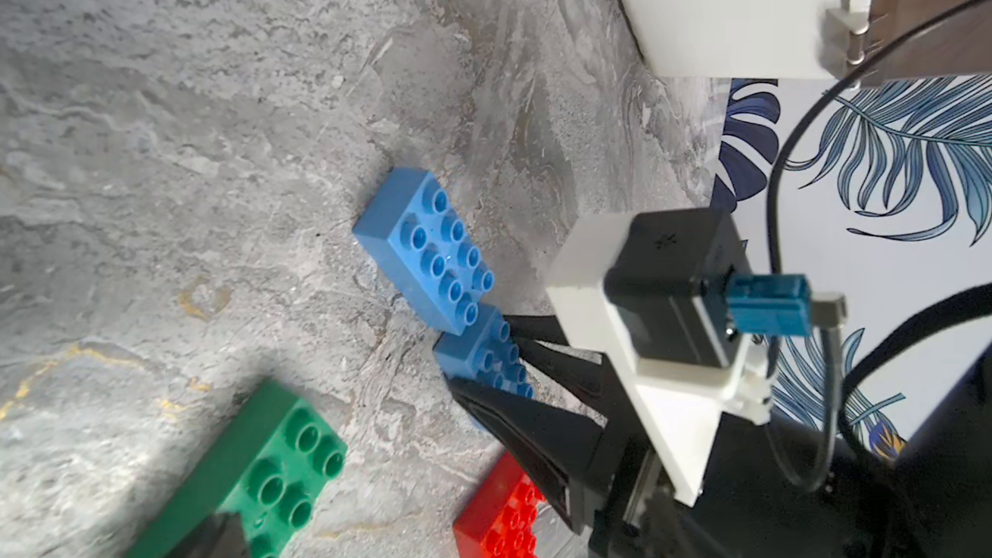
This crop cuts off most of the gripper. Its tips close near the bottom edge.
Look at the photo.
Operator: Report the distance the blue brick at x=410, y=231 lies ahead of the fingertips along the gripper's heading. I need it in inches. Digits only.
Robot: 4.0
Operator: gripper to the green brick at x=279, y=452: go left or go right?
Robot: left
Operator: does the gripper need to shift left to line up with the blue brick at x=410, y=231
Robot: yes
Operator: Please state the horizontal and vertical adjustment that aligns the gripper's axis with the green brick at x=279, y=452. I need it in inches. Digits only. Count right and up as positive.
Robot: [-2.0, -1.2]
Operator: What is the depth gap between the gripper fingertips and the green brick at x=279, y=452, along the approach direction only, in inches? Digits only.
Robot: 1.9
